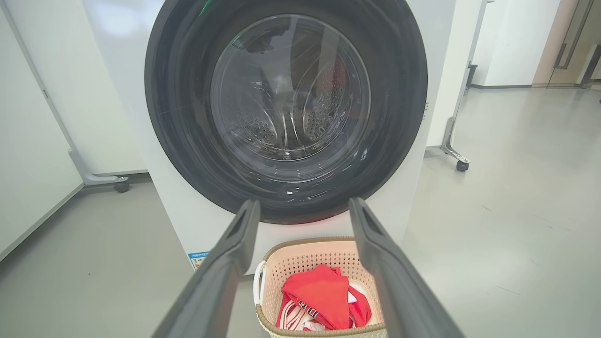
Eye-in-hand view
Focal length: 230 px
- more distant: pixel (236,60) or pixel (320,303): Pixel (320,303)
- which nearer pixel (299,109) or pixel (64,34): Pixel (299,109)
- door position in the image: (287,103)
